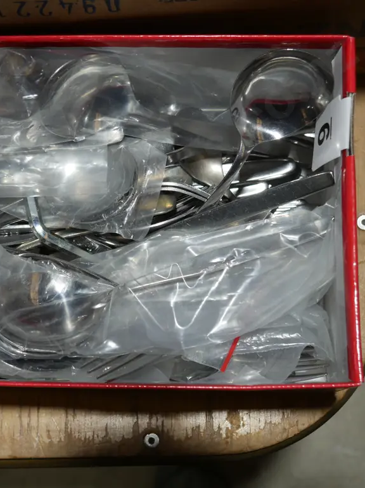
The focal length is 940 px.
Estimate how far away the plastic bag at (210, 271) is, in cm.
65.7
